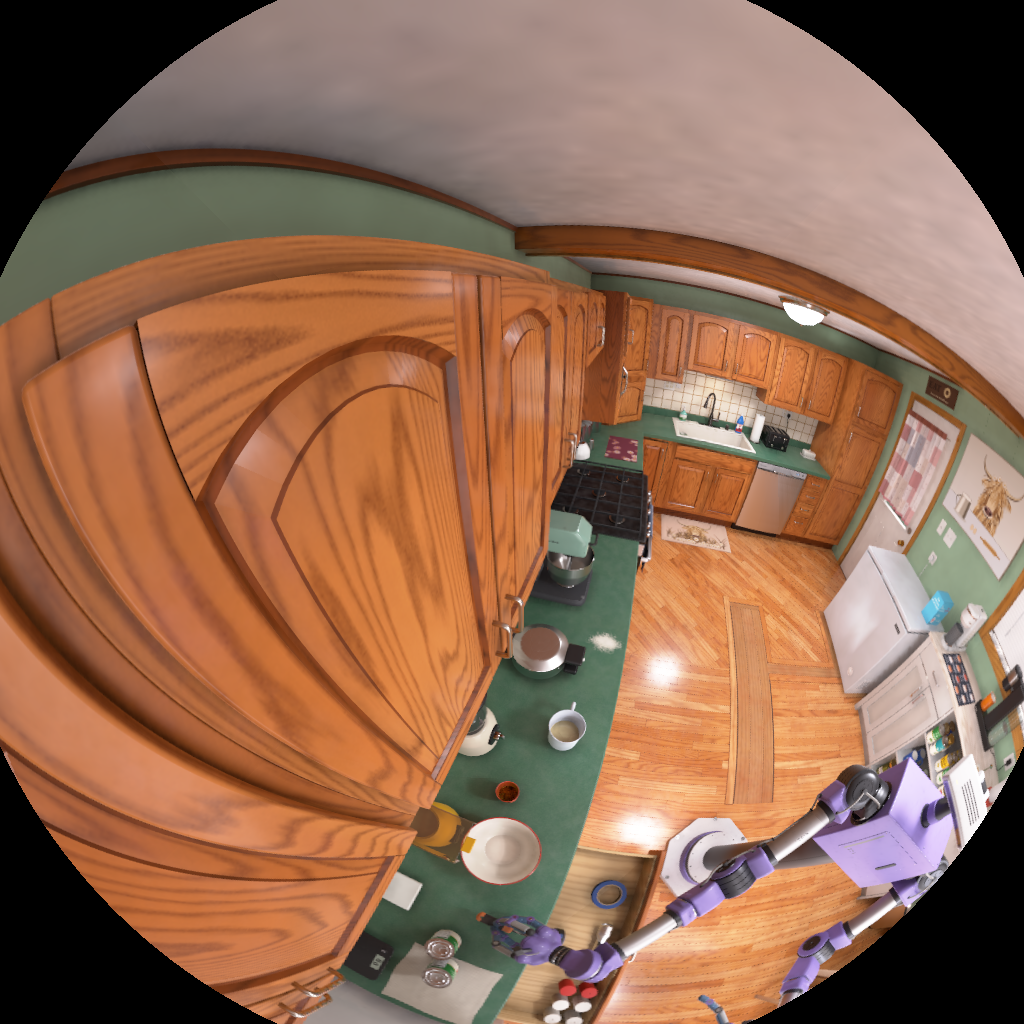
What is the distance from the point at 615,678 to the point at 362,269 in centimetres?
129.0

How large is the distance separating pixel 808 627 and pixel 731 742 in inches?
55.02

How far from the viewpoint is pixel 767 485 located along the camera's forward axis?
266.4cm

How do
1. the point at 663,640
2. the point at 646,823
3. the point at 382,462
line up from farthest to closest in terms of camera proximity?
the point at 663,640, the point at 646,823, the point at 382,462

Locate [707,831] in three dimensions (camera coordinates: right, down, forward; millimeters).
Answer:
(1051, 1717, 1016)

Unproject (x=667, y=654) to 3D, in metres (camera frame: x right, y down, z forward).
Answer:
(1.095, 1.003, 2.074)

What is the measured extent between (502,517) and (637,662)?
2064mm

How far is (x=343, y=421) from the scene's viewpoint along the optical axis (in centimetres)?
17.4

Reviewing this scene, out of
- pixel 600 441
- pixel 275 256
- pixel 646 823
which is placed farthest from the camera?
pixel 600 441

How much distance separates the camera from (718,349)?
245.3 centimetres

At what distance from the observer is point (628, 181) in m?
0.453

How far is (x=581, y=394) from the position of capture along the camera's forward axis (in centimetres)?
130.9

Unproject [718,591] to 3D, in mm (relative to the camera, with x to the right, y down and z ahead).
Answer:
(1774, 683, 2492)

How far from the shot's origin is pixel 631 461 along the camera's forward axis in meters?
2.420

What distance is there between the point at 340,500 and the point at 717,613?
113.37 inches

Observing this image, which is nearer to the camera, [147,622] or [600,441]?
[147,622]

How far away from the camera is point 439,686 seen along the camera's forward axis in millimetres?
371

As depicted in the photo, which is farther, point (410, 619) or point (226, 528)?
point (410, 619)

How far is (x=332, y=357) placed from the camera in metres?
0.160

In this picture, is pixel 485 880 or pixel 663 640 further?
pixel 663 640

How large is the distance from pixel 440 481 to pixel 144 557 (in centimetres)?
24.1

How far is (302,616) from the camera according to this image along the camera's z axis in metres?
0.170

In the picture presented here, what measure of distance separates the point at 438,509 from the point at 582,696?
1.031 m
